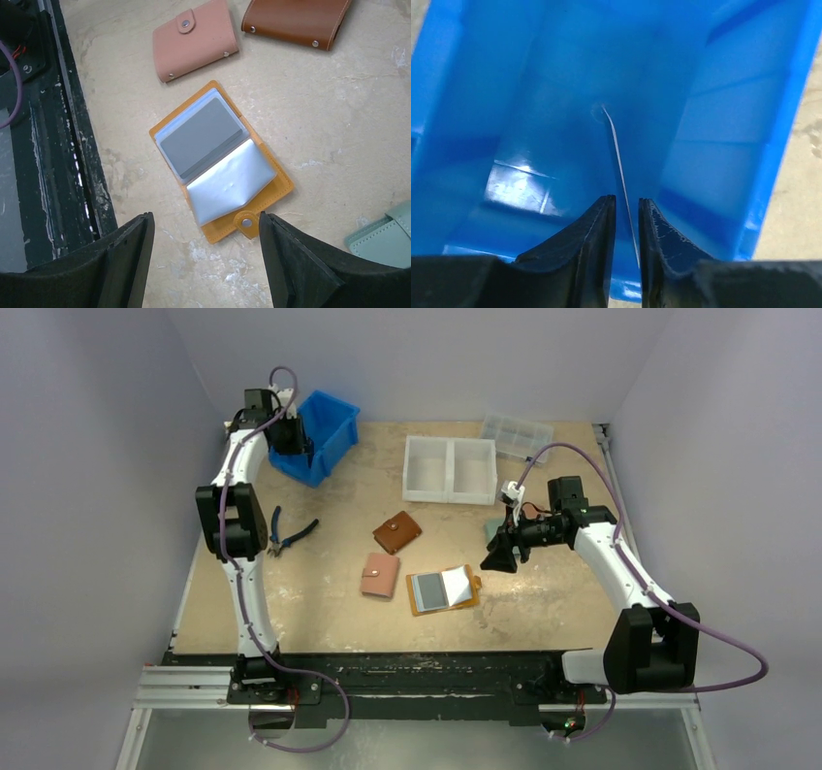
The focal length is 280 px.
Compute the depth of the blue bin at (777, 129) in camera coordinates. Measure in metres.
0.129 meters
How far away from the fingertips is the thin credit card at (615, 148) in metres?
0.079 meters
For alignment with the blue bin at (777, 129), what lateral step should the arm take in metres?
right: 0.071 meters
